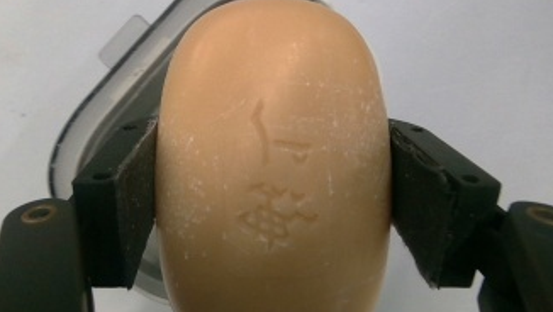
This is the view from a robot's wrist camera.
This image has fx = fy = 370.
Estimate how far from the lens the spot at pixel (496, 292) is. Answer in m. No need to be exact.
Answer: Around 0.07 metres.
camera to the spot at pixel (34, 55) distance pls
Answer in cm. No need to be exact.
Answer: I'd estimate 18 centimetres.
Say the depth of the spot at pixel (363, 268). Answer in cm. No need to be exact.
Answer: It's roughly 8 centimetres from the lens.
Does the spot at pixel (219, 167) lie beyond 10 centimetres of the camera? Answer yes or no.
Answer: No.
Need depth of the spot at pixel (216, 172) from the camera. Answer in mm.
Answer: Depth: 77 millimetres.
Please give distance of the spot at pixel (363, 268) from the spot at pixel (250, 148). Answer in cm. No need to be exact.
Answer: 4 centimetres
